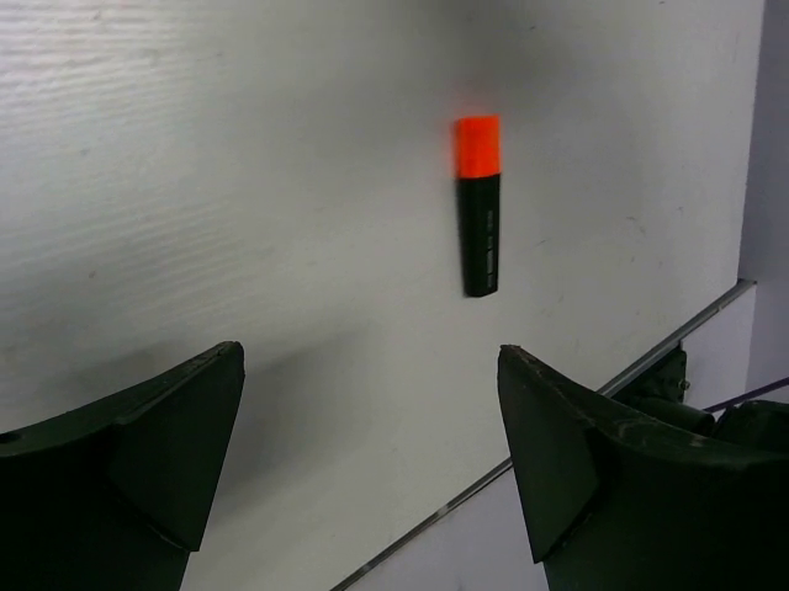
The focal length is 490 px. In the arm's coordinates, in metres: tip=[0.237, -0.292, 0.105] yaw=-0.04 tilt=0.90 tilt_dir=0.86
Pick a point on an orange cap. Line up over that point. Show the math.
Orange cap: at (478, 147)
Spot straight below the gripper: (249, 300)
Offset right in the picture ≈ 0.127 m
Offset up in the picture ≈ 0.072 m
Picture right, in the arm's axes = (cos(yaw), sin(yaw)) = (cos(-0.04), sin(-0.04)) = (0.999, -0.040)
Picture up, in the arm's axes = (-sin(yaw), cos(yaw)) = (0.040, 0.999)
Move = offset right * picture right + offset up * picture up = 0.127 * (0.999, -0.040) + 0.072 * (0.040, 0.999) = (0.130, 0.067) m
New position = tip + move = (0.237, -0.292) + (0.130, 0.067) = (0.367, -0.225) m
Distance to move = sqrt(0.130^2 + 0.067^2) = 0.146 m
Lined up before the move (within 0.02 m)? 0.146 >= 0.02, so no
